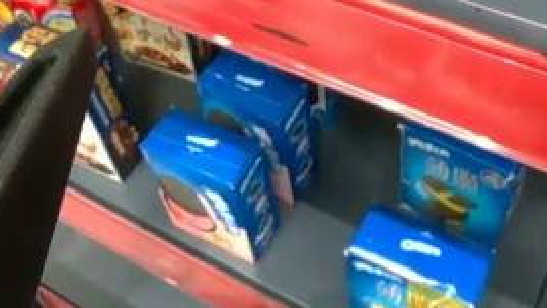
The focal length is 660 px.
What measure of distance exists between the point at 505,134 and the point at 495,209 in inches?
13.35

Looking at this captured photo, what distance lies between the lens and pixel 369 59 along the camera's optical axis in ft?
0.845

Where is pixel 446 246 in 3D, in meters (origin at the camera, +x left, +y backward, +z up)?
(-0.130, -0.502, -0.068)

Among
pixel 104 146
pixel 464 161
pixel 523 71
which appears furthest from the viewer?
pixel 104 146

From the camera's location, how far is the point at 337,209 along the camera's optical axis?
66.8 cm

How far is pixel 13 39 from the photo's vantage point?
61.5 centimetres

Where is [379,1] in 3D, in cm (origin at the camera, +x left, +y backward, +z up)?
(-4.0, -24.2, 5.8)

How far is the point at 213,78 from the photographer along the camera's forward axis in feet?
1.921

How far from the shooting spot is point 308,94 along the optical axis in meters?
0.577

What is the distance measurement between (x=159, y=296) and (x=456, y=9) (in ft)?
2.242

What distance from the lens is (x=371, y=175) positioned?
683 mm

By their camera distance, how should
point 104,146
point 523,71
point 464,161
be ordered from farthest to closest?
1. point 104,146
2. point 464,161
3. point 523,71

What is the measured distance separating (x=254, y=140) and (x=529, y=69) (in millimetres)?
383

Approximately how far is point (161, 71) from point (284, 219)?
0.884 feet

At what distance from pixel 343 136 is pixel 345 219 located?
0.097 meters

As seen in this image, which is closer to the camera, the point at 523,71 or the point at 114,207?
the point at 523,71

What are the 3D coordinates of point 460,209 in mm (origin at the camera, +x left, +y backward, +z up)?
(-166, -586, -48)

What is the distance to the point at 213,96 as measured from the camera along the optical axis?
585 mm

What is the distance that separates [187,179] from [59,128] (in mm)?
468

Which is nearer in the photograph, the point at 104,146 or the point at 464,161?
the point at 464,161

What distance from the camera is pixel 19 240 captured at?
3.62 inches

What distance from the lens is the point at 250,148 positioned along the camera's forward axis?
1.836ft

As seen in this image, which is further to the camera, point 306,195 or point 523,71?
point 306,195
